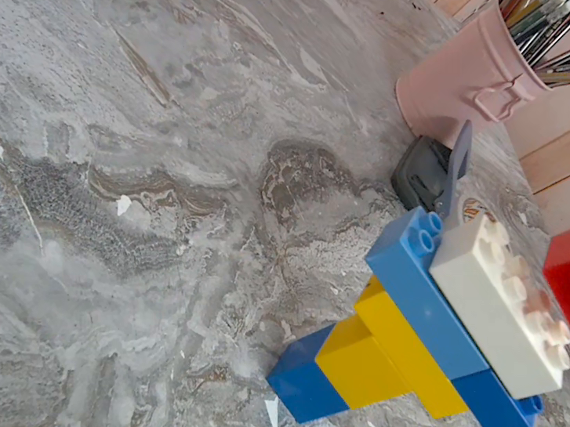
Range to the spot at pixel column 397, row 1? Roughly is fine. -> It's 67 cm away.
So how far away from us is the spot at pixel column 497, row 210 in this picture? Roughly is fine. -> About 61 cm.
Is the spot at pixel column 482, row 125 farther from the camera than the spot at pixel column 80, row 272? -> Yes.
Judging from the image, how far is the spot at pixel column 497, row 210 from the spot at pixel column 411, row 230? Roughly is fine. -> They're about 43 cm apart.
